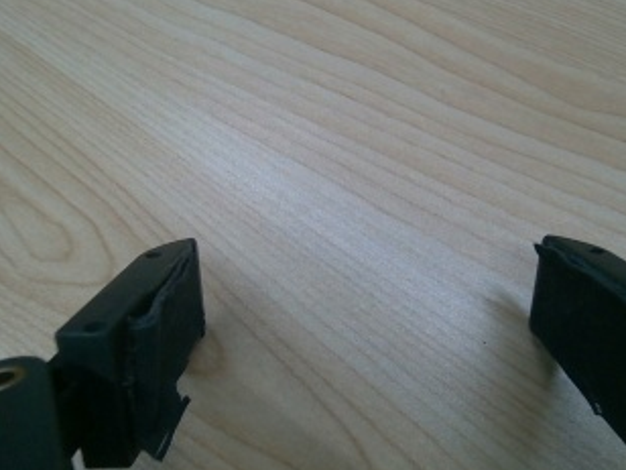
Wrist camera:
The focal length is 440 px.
How distant is the spot at (588, 381) from the spot at (466, 324)?
a. 0.017 m
b. 0.034 m
Answer: b.
How distant is the spot at (470, 424) from the spot at (70, 312)?
a. 0.328 m
b. 0.097 m
c. 0.178 m
Answer: b.
How distant is the spot at (494, 208) from the spot at (340, 332)?
a. 0.055 m
b. 0.165 m
c. 0.095 m
Answer: a.
